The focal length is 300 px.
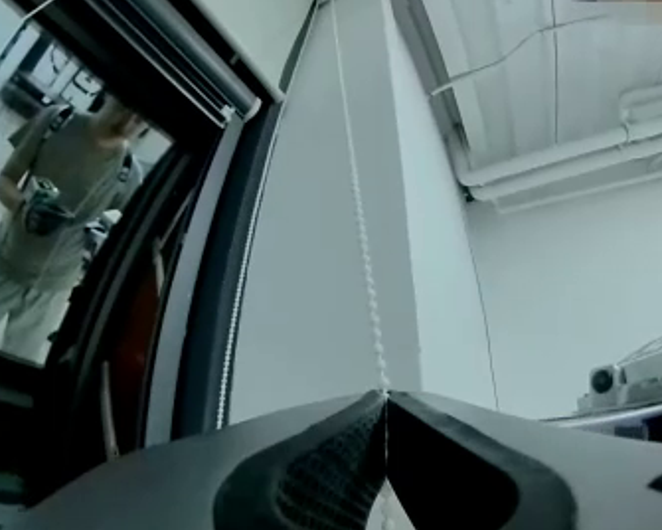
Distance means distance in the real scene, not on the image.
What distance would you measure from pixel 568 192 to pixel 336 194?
1940mm

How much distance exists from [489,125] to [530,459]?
2006 millimetres

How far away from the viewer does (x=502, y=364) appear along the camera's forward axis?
1.439 meters

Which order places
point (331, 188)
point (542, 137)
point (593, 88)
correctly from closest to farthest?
point (331, 188) → point (593, 88) → point (542, 137)

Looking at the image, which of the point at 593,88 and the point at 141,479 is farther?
the point at 593,88

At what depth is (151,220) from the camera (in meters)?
0.477

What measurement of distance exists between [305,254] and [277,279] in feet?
0.157

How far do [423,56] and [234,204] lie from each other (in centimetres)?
138.8

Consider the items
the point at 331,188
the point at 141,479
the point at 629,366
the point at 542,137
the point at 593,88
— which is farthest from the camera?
the point at 542,137

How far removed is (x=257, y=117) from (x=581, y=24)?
1660 millimetres

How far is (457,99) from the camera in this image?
49.52 inches

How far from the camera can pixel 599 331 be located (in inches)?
47.80

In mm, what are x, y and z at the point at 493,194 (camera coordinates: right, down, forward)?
(951, -416, 1571)

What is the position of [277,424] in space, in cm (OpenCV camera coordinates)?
(-1.7, 4.8, 8.6)

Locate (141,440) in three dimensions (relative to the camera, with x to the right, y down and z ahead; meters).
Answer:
(-0.210, 0.188, 0.282)

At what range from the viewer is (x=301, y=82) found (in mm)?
591

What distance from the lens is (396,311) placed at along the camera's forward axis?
0.269 meters

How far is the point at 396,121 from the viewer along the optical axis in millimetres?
370

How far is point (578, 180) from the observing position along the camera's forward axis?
1483mm

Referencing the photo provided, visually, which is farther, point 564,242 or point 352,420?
point 564,242

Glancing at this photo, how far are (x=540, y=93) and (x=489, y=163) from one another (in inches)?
20.62

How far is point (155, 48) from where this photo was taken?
1.193 feet

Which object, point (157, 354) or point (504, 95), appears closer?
point (157, 354)
